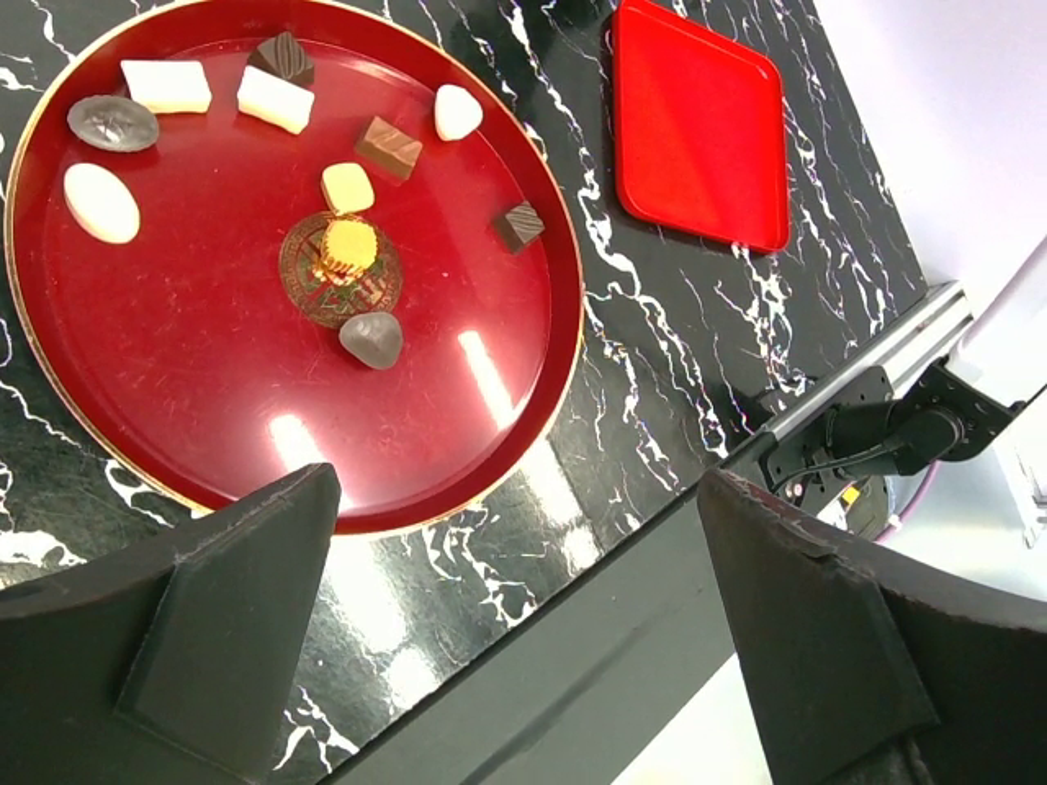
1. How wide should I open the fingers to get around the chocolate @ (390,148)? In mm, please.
32 millimetres
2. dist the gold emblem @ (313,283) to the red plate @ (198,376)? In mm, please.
79 millimetres
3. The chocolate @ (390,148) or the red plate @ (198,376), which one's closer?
the red plate
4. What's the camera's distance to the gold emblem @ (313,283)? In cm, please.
35.5 centimetres
